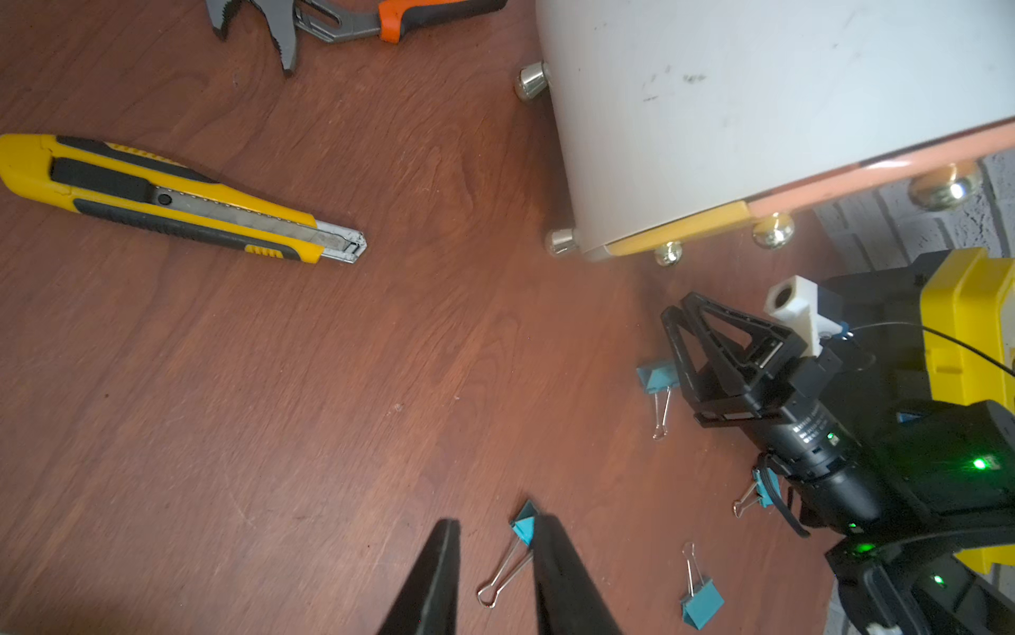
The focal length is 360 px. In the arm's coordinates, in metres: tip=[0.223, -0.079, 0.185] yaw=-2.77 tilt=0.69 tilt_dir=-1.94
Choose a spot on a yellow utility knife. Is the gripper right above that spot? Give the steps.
Yellow utility knife: at (111, 181)
Going straight down, the gripper lands at: (378, 408)
Gap right in the image ≈ -0.129 m
Gap up in the image ≈ 0.120 m
Image right, in the arm's axes = (cos(yaw), sin(yaw)) = (cos(-2.77), sin(-2.77)) = (-0.932, -0.363)
Image up, in the arm's axes = (-sin(yaw), cos(yaw)) = (0.363, -0.932)
Move = gap right × image right + gap up × image up = -0.129 × (-0.932, -0.363) + 0.120 × (0.363, -0.932) = (0.164, -0.065) m
Goal = tip + move = (0.223, -0.079) + (0.164, -0.065) = (0.387, -0.144) m
Length of the move = √(0.164² + (-0.065)²) = 0.176 m
Lined up (within 0.02 m)? 0.176 ≥ 0.02, so no
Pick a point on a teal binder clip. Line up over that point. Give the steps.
Teal binder clip: at (657, 375)
Going straight down, the gripper lands at: (378, 408)
Gap right in the image ≈ 0.280 m
Gap up in the image ≈ 0.005 m
Image right, in the arm's axes = (cos(yaw), sin(yaw)) = (cos(-2.77), sin(-2.77)) = (-0.932, -0.363)
Image up, in the arm's axes = (-sin(yaw), cos(yaw)) = (0.363, -0.932)
Move = gap right × image right + gap up × image up = 0.280 × (-0.932, -0.363) + 0.005 × (0.363, -0.932) = (-0.259, -0.106) m
Goal = tip + move = (0.223, -0.079) + (-0.259, -0.106) = (-0.036, -0.185) m
Length of the move = √((-0.259)² + (-0.106)²) = 0.280 m
Lined up before moving (within 0.02 m)? 0.280 ≥ 0.02, so no
